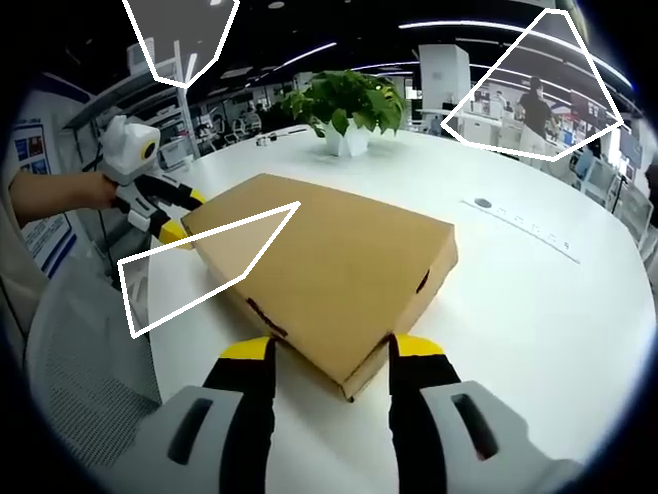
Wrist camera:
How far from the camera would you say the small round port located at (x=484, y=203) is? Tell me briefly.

Estimated at 35.9cm.

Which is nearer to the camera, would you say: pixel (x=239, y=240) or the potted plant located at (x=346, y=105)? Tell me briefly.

Pixel (x=239, y=240), by the look of it.

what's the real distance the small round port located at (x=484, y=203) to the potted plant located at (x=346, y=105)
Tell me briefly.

Straight line: 43.9cm.

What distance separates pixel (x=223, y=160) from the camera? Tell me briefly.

The depth is 98.3cm.

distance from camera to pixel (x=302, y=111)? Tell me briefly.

It's roughly 56.8cm from the lens.

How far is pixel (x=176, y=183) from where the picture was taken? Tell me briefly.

Around 25.6cm.

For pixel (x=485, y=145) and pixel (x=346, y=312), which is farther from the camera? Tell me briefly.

That's pixel (x=485, y=145).

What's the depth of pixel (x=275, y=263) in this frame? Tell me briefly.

15.2cm.

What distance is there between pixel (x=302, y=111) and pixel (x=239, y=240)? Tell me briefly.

Somewhere around 55.3cm.

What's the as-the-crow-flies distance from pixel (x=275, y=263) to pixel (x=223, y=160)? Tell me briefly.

Roughly 108.0cm.

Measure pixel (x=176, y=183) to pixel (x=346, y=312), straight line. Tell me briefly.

Around 30.6cm, point to point.

